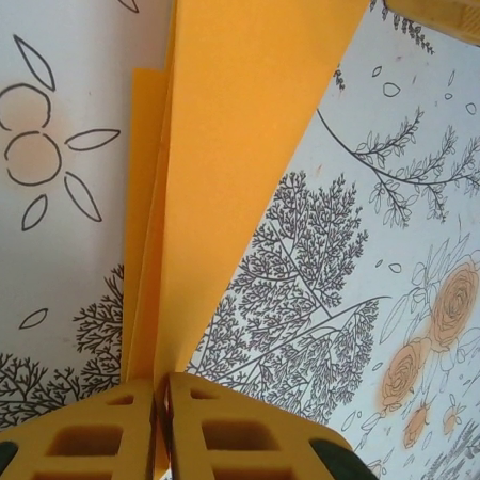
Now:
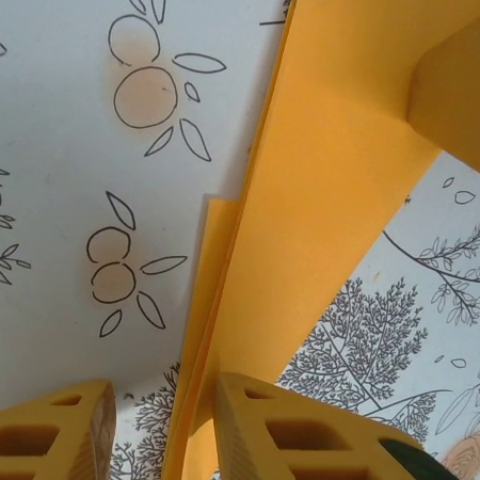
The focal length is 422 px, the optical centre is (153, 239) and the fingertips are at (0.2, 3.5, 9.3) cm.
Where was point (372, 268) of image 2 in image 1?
[314, 160]
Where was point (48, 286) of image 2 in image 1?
out of view
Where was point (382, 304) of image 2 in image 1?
[326, 202]
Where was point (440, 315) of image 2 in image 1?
[377, 216]
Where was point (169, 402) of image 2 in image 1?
[113, 315]
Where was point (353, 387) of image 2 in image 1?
[305, 294]
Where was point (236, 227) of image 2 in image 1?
[167, 104]
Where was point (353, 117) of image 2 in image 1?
out of view
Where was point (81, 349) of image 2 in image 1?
[0, 246]
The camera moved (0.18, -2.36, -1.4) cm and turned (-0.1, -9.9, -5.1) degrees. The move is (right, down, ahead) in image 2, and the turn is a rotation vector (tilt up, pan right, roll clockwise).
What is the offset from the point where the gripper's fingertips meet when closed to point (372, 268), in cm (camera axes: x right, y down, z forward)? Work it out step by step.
Same point in image 1: (314, 160)
Lens distortion: small
Without the rotation = (314, 160) rotated by (0.1, 9.9, 5.1) degrees = (412, 172)
Parallax in y = 172 - 268 = -96 px
Pixels from centre = 172 - 239 = -67 px
Depth = (focal length × move down - pixels from centre × move ahead) / parallax = (422 × (-2.36) - (-67) × (-1.4)) / (-96) = (-995.92 - 93.8) / (-96) = -1089.72 / (-96) = 11.4 cm
Right of the camera = (x - centre x) × depth / focal length = (372 - 153) × 11.4 / 422 = 5.9 cm
Down from the camera = (y - centre y) × depth / focal length = (268 - 239) × 11.4 / 422 = 0.8 cm
Offset = (right, down, depth) - fingertips = (5.9, 0.8, 11.4) - (0.2, 3.5, 9.3) = (5.7, -2.7, 2.1) cm
Would closing now pinch that exact spot? no
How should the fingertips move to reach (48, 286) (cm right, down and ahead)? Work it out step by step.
Same point in image 1: out of view, so can't triangulate
Depth ≈ 8.2 cm
Right of the camera = (x - centre x) × depth / focal length = (48 - 153) × 8.2 / 422 = -2.0 cm
Down from the camera = (y - centre y) × depth / focal length = (286 - 239) × 8.2 / 422 = 0.9 cm
Offset = (right, down, depth) - fingertips = (-2.0, 0.9, 8.2) - (0.2, 3.5, 9.3) = (-2.2, -2.6, -1.1) cm
Would closing now pinch that exact spot? no
